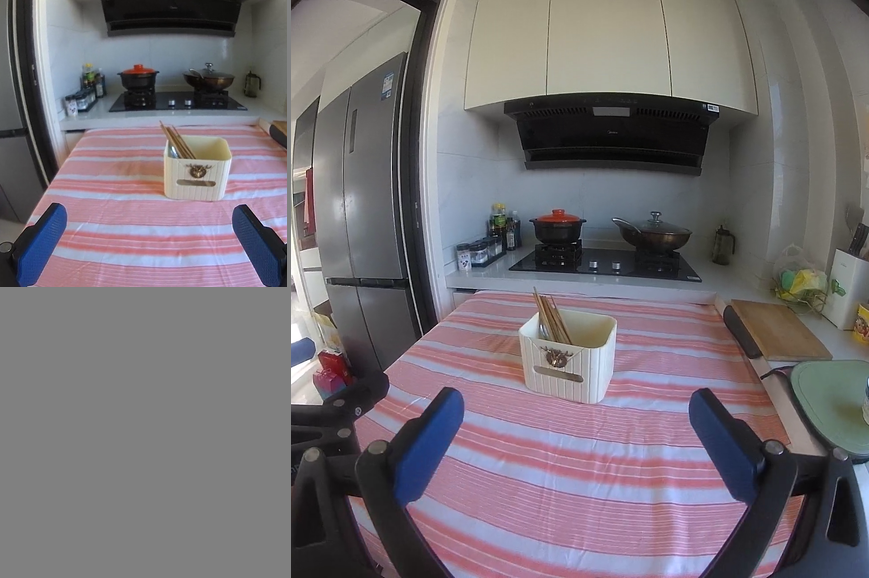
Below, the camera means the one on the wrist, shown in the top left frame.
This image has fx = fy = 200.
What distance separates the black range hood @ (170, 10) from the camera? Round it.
approx. 103 centimeters

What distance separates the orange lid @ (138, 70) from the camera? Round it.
approx. 108 centimeters

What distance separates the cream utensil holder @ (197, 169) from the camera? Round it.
approx. 43 centimeters

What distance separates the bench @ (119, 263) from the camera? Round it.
approx. 33 centimeters

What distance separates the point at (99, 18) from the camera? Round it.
approx. 120 centimeters

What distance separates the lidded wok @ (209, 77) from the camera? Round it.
approx. 97 centimeters

